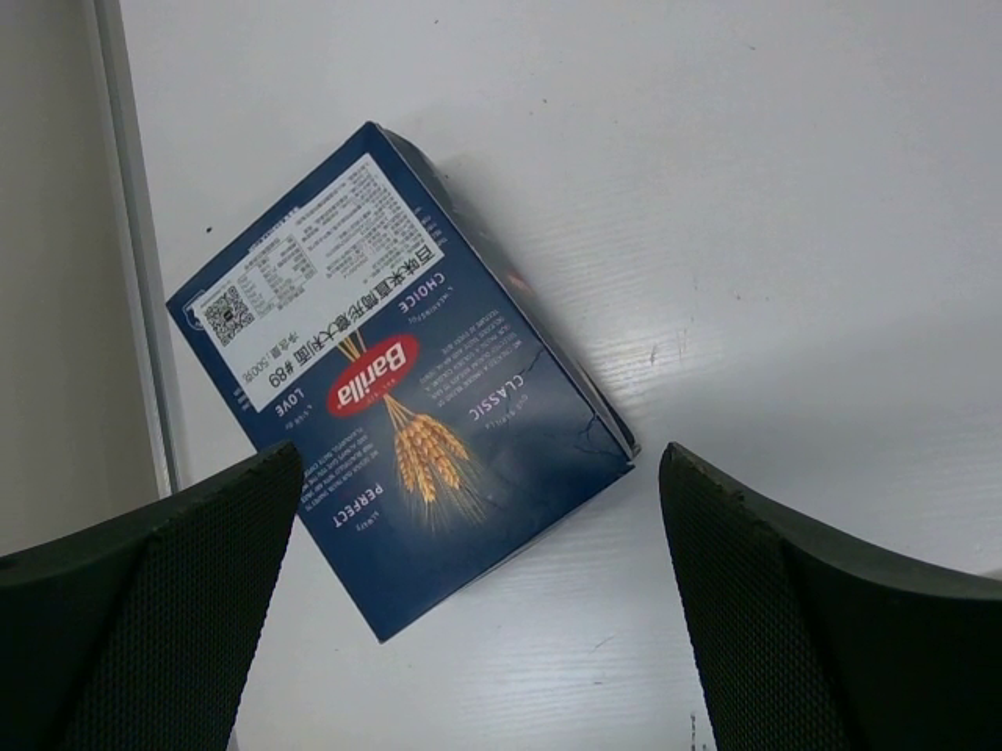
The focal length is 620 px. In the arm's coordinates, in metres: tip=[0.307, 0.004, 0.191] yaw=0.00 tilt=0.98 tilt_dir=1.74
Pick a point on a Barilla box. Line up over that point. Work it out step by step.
Barilla box: at (364, 327)
Spot straight below the gripper: (550, 440)
Error right in the image ≈ -0.082 m
Error up in the image ≈ 0.048 m
Image right, in the arm's axes = (cos(yaw), sin(yaw)) = (cos(0.00), sin(0.00)) = (1.000, 0.000)
Image up, in the arm's axes = (-sin(yaw), cos(yaw)) = (0.000, 1.000)
Move = error right × image right + error up × image up = -0.082 × (1.000, 0.000) + 0.048 × (0.000, 1.000) = (-0.082, 0.048) m
New position = tip + move = (0.307, 0.004) + (-0.082, 0.048) = (0.225, 0.052) m
Distance to move = √((-0.082)² + 0.048²) = 0.095 m
Lined up to begin with (within 0.02 m)? 0.095 ≥ 0.02, so no
